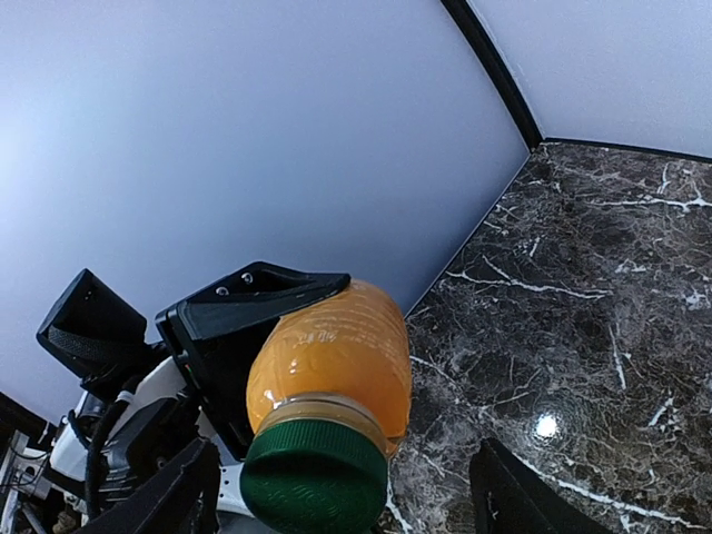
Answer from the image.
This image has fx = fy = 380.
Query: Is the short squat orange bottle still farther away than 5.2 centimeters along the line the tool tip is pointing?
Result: no
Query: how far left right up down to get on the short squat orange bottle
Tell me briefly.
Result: I'd say 0.5 centimeters left and 0.6 centimeters up.
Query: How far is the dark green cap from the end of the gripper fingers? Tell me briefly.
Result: The gap is 1.0 centimeters.
